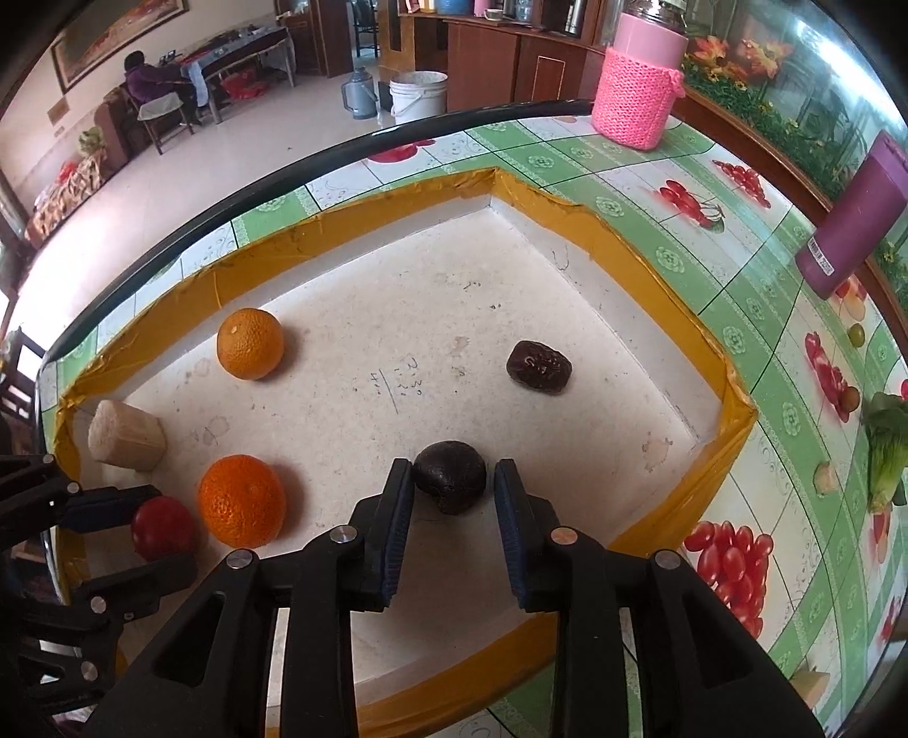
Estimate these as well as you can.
If the aim is to nudge the red fruit at (x=701, y=536) so it ends up further from the soft-looking dark fruit at (x=449, y=470), should the gripper contact the red fruit at (x=701, y=536) on its right or left side from the camera's perspective?
Answer: left
Between saying the red fruit at (x=701, y=536) is on the photo's right and saying it is on the photo's left, which is accurate, the first or the second?
Answer: the first
